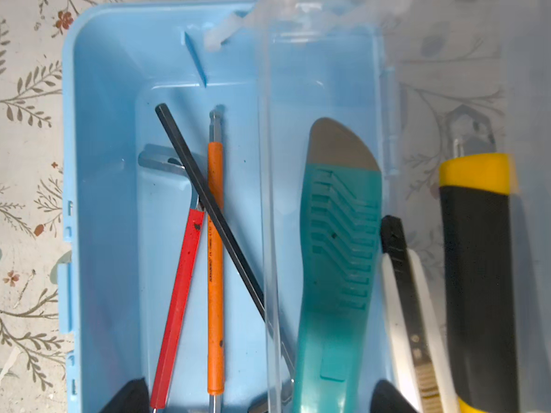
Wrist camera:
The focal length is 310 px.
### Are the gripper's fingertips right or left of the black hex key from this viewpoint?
right

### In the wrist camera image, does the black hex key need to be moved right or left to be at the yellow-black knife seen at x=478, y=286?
right

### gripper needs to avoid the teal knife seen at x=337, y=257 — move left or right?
left

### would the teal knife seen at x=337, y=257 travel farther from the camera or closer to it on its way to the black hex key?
farther

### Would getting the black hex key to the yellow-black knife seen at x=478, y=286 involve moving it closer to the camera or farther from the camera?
closer

